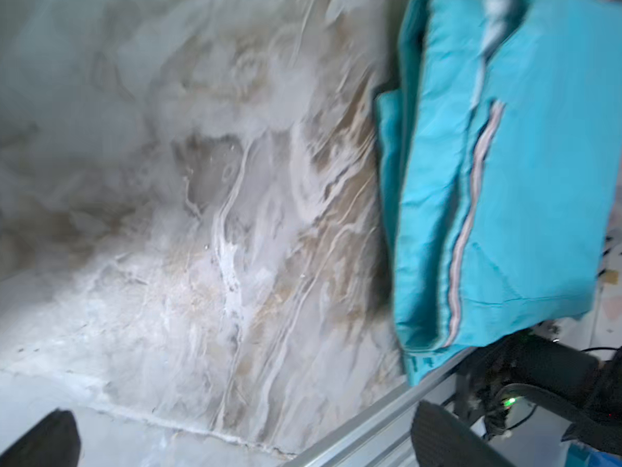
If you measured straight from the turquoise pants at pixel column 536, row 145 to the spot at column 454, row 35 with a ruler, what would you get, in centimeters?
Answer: About 14.9 centimeters.
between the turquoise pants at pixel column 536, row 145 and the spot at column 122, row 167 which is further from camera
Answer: The turquoise pants at pixel column 536, row 145.
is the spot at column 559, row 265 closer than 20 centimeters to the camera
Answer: No.
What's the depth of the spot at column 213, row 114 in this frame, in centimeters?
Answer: About 14.6 centimeters.
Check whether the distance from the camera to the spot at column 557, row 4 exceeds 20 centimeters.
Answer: Yes.
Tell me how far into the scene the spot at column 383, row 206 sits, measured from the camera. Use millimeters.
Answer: About 231 millimeters.
